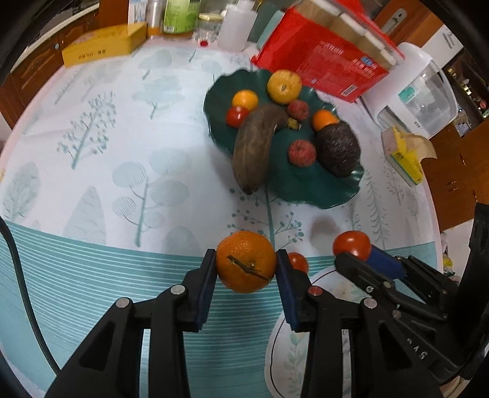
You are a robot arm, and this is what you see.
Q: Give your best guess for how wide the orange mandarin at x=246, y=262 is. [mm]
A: 37 mm
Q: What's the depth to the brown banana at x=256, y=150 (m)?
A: 0.146 m
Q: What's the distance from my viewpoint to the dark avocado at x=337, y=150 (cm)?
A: 19.4 cm
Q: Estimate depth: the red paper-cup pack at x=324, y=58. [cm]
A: 23.4 cm
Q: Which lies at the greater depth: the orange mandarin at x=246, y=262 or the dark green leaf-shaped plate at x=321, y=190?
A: the dark green leaf-shaped plate
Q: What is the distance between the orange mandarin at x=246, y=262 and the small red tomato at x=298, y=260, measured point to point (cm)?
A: 7.3 cm
